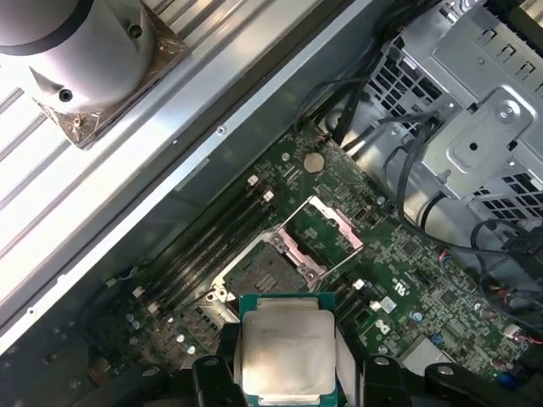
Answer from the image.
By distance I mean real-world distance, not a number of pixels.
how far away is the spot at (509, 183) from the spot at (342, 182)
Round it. 14 centimetres
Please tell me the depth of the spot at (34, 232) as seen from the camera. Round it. 36 centimetres
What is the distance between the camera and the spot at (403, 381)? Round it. 10 centimetres
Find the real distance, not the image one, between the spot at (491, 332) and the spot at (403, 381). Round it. 28 centimetres
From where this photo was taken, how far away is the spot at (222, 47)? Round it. 36 centimetres
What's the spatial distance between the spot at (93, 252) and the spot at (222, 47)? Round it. 27 centimetres
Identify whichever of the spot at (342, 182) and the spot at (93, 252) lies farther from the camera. the spot at (342, 182)
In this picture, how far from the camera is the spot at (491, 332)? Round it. 31 centimetres
